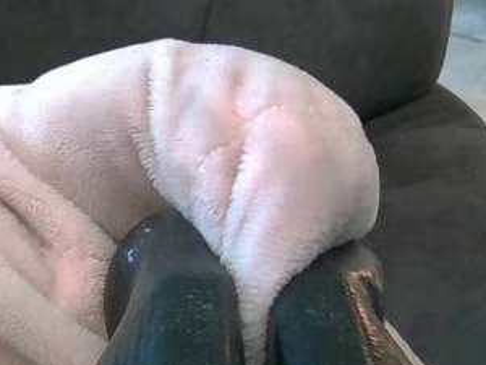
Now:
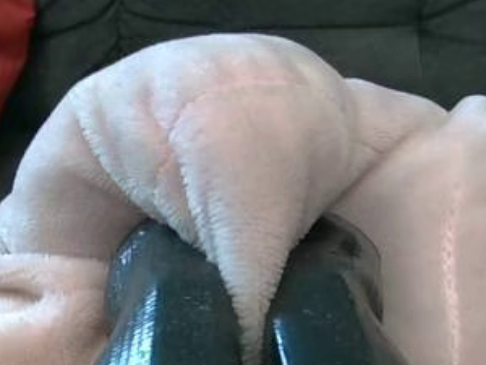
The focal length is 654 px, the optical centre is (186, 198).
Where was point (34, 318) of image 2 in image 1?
moved
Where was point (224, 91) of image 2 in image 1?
moved
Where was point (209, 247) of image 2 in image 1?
moved
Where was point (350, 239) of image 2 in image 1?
on the gripper
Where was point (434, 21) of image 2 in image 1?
hidden
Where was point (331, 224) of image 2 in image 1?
on the gripper
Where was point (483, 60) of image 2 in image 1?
hidden
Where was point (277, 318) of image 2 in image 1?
on the gripper
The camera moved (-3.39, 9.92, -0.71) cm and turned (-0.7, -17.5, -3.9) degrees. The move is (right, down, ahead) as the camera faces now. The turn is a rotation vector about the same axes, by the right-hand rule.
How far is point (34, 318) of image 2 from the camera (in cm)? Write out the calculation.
Match in image 1: it moved, so can't triangulate
Depth ≈ 9.9 cm
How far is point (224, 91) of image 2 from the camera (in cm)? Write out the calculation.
Match in image 1: it moved, so can't triangulate
Depth ≈ 8.7 cm
